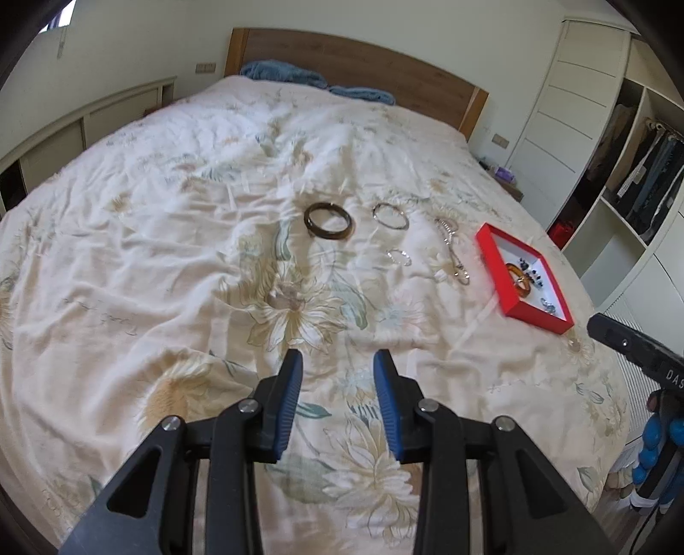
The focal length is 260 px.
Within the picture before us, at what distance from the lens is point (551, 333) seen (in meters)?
0.363

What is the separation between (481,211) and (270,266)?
0.584 meters

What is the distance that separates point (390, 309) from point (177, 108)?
1193 millimetres

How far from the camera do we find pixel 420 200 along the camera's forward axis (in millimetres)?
524

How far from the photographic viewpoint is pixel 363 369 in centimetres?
24.7

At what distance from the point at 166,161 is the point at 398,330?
1.804 ft

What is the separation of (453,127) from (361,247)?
6.027ft

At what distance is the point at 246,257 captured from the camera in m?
0.273

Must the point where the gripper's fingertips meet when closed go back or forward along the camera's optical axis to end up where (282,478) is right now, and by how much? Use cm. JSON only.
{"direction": "forward", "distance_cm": 2.3}

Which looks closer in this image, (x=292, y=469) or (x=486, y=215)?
(x=292, y=469)

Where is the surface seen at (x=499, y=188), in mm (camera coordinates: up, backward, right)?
(422, -912, 686)

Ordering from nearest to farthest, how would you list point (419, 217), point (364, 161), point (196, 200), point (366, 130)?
1. point (196, 200)
2. point (419, 217)
3. point (364, 161)
4. point (366, 130)

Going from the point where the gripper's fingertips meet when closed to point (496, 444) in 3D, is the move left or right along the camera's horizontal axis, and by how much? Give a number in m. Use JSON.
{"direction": "right", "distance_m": 0.045}

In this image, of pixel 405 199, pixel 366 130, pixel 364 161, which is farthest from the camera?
pixel 366 130

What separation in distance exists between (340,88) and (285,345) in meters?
1.547

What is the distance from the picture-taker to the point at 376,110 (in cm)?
112.6

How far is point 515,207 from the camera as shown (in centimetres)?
79.0

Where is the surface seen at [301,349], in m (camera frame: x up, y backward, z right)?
(-0.058, -0.239, -0.035)

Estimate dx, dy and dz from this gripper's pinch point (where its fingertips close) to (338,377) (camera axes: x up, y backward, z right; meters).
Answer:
(-0.049, -0.105, 0.000)

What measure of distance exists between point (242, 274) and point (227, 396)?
12.8 cm

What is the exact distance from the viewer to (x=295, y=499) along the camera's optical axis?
0.144 metres

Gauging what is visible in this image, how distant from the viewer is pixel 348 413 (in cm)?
20.2

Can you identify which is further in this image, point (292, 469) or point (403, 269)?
point (403, 269)

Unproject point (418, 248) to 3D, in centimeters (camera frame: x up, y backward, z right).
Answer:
(6.4, -40.9, 13.0)

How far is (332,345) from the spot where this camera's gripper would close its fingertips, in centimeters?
12.5

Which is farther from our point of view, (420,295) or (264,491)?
(420,295)

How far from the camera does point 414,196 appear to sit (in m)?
0.541
